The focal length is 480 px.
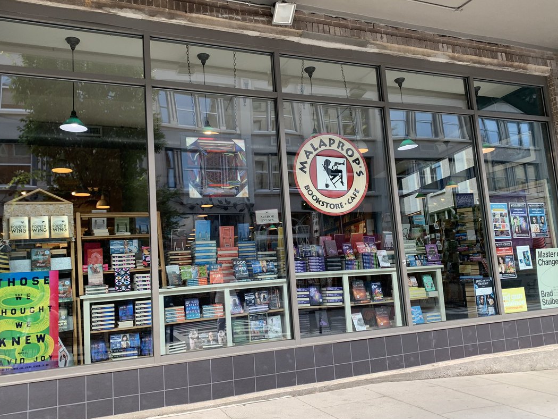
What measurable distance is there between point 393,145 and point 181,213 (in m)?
2.55

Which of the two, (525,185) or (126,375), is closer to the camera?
(126,375)

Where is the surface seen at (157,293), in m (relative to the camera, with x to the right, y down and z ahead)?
(-1.12, 0.77, 4.40)

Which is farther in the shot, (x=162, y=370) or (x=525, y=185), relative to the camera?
(x=525, y=185)

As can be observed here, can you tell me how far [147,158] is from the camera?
456 centimetres

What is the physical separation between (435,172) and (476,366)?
2301 millimetres

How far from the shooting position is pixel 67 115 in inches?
223

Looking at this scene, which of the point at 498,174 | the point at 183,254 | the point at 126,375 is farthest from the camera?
the point at 498,174

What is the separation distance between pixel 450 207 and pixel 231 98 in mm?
3046

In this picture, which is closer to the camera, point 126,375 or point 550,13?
point 126,375

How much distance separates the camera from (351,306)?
523 cm

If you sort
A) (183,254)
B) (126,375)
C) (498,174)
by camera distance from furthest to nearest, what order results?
1. (498,174)
2. (183,254)
3. (126,375)

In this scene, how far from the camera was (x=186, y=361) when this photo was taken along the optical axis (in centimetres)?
426

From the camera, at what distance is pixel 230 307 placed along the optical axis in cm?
486

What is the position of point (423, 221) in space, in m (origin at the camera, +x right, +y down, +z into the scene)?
(1.74, 0.15, 5.80)

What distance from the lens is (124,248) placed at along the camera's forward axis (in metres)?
5.22

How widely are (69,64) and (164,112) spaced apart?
961 mm

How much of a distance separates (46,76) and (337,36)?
3019 mm

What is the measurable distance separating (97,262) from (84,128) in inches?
85.2

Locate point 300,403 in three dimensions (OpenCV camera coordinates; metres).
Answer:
(0.19, 1.74, 4.32)

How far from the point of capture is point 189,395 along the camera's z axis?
4201mm

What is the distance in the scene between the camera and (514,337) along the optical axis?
5716 mm

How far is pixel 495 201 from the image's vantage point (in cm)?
612
